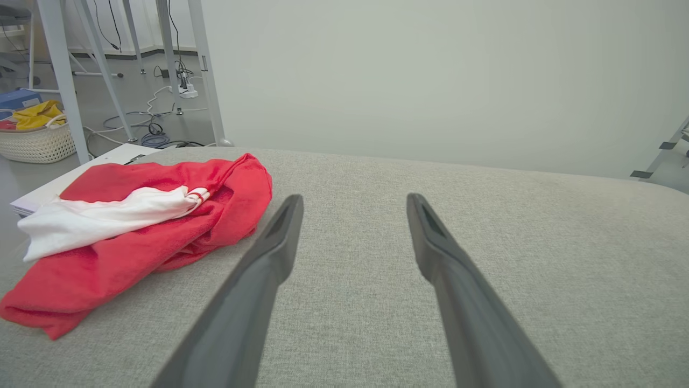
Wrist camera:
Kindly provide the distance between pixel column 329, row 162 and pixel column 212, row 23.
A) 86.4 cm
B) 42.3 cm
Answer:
B)
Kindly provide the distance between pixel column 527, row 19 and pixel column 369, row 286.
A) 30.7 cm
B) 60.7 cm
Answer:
B)
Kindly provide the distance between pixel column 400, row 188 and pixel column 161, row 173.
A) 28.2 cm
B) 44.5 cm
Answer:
A)
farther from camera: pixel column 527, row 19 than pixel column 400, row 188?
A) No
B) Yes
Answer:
B)
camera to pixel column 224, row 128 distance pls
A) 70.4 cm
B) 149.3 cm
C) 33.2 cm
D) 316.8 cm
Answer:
A)
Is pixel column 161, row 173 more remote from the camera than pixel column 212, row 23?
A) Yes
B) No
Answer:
B)
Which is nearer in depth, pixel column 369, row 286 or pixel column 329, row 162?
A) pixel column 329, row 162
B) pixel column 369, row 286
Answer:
B)
